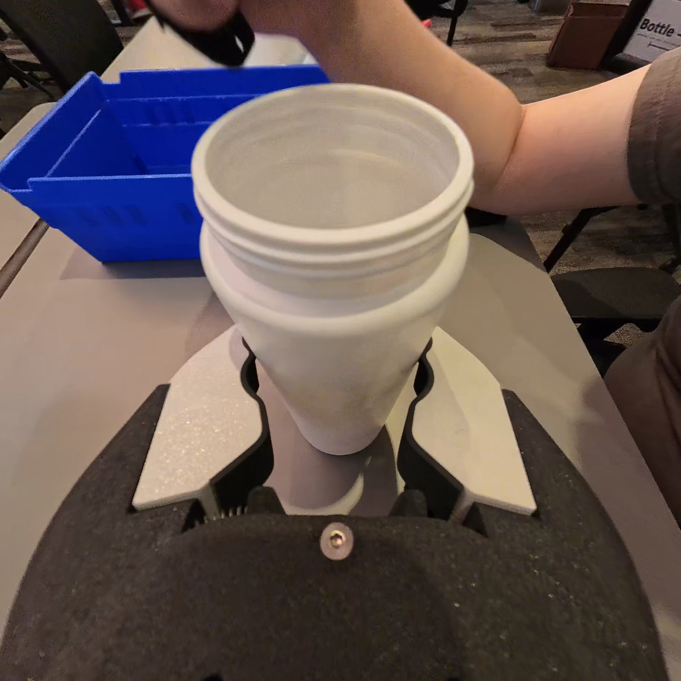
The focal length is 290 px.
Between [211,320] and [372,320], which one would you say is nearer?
[372,320]

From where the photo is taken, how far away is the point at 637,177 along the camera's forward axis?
0.742 ft

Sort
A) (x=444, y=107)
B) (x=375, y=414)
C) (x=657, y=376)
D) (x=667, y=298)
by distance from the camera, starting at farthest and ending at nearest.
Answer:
1. (x=667, y=298)
2. (x=657, y=376)
3. (x=444, y=107)
4. (x=375, y=414)

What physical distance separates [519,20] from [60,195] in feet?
13.904

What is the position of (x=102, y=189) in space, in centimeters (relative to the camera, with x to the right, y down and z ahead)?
(-19.6, -12.5, 23.5)

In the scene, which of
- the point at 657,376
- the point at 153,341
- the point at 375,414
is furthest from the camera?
the point at 657,376

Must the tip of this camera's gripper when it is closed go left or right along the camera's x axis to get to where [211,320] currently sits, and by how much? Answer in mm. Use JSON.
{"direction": "left", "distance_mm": 126}

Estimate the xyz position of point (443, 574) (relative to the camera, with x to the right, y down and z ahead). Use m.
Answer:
(0.016, 0.037, 0.046)

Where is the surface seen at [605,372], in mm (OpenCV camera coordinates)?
(350, 43, 378)

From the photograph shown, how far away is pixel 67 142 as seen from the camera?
0.297m

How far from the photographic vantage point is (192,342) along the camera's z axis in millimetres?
270

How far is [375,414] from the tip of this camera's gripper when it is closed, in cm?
4.7

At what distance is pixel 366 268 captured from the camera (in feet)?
0.183

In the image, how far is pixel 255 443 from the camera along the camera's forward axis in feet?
0.229

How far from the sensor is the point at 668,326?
0.948 feet

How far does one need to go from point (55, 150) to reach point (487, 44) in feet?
11.498

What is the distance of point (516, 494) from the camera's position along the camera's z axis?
0.061m

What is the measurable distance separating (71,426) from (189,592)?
275 millimetres

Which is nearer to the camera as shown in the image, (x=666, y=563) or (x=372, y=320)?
(x=372, y=320)

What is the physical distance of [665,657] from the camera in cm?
16.3

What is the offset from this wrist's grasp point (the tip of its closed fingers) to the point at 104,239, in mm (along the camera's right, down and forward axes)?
(-239, -94, 146)

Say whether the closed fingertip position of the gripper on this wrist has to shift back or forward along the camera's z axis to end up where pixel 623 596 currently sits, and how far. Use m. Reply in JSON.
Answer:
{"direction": "back", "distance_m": 0.097}

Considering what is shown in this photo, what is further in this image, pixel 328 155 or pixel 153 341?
pixel 153 341

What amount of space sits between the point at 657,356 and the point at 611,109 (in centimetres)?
24.3

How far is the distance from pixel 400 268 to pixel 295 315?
25 mm

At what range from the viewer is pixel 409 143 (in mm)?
80

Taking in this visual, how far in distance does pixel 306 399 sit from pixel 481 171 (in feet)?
0.966
